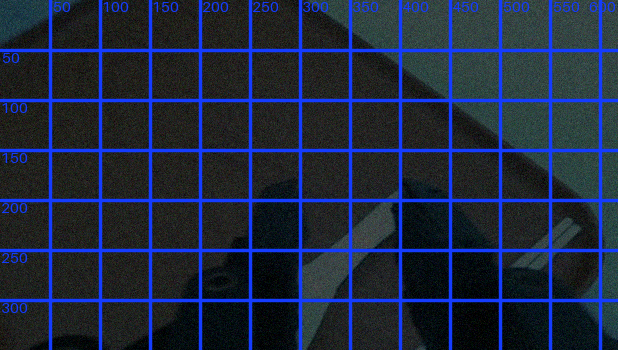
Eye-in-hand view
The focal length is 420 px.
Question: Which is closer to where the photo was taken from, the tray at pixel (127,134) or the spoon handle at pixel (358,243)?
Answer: The spoon handle is closest.

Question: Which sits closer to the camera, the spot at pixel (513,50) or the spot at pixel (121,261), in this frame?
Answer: The spot at pixel (121,261).

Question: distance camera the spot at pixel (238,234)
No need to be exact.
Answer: 22 cm.

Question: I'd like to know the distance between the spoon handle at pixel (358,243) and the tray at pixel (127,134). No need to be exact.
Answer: Looks like 17 cm.

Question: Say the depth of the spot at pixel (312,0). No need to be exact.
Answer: 31 cm from the camera.

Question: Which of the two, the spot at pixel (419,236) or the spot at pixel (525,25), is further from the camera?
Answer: The farther one is the spot at pixel (525,25).

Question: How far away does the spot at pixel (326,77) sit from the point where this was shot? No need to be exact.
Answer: The spot at pixel (326,77) sits about 27 cm away.

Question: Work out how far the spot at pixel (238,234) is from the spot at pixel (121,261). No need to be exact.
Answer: It comes to 6 cm.

